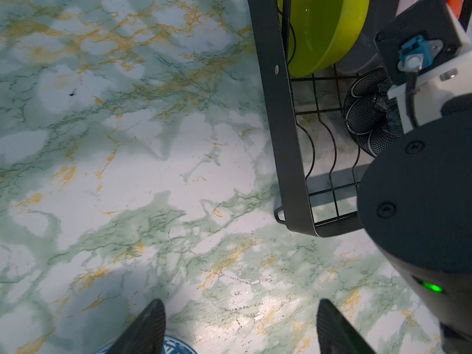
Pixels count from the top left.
**Question:** how far in front of the tool tip is the dish rack at 270,32, along the approach
Don't use digits.
**Answer:** Twenty centimetres

**Question:** Operator question: is the dish rack at 270,32 on the right of the gripper?
**Answer:** Yes

**Question:** Gripper-frame vertical error to the dish rack at 270,32? Don't use digits.
**Answer:** Up eleven centimetres

